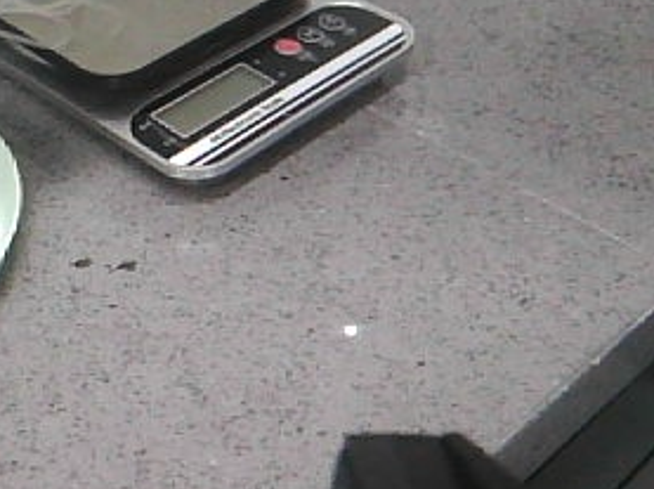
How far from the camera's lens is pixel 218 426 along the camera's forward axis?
37.8 cm

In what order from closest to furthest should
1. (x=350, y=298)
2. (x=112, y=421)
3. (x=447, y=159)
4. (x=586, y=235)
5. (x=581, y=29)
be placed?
(x=112, y=421) < (x=350, y=298) < (x=586, y=235) < (x=447, y=159) < (x=581, y=29)

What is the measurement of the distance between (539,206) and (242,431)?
0.530 feet

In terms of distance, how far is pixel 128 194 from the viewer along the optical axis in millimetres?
463

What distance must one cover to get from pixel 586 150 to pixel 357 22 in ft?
0.375

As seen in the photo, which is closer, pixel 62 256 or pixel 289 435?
pixel 289 435

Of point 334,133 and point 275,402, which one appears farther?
point 334,133

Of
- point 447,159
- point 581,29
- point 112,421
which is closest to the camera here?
point 112,421

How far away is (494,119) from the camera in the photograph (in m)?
0.512

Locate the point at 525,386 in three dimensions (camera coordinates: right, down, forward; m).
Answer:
(0.065, 0.047, 0.399)

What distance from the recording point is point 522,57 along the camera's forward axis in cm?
55.0

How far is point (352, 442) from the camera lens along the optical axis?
0.113 metres

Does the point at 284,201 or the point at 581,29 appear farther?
the point at 581,29

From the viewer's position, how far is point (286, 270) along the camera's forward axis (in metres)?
0.435

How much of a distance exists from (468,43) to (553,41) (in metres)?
0.039

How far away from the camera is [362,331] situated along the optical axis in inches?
16.27

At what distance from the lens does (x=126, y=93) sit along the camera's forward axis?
0.472 metres

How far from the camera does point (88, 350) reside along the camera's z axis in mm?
399

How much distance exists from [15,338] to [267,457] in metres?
0.102

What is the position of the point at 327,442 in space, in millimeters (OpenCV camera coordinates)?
(0, 64, 376)

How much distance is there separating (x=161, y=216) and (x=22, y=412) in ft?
0.358

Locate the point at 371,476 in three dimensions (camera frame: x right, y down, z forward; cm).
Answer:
(0.4, 2.1, 10.7)
